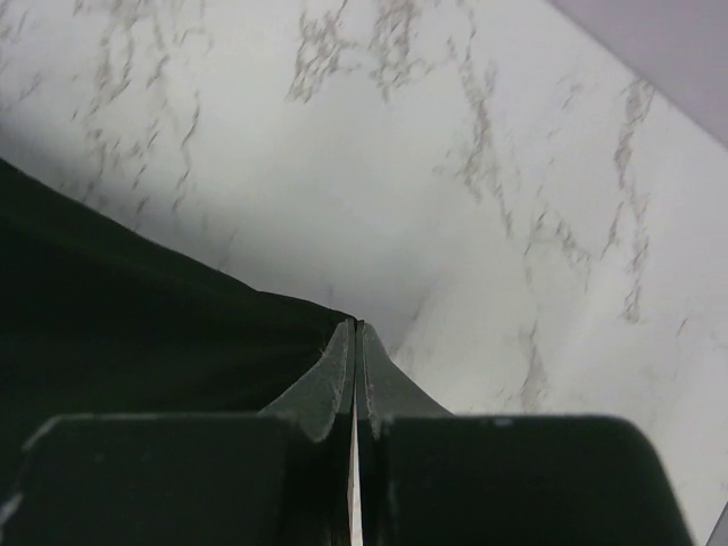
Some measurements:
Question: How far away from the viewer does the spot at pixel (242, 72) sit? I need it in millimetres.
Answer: 231 mm.

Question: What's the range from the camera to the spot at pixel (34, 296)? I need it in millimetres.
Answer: 185 mm.

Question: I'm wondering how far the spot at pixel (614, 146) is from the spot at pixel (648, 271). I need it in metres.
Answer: 0.081 m.

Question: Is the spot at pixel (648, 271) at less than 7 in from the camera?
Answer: No.

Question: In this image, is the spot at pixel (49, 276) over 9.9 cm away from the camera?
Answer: Yes.

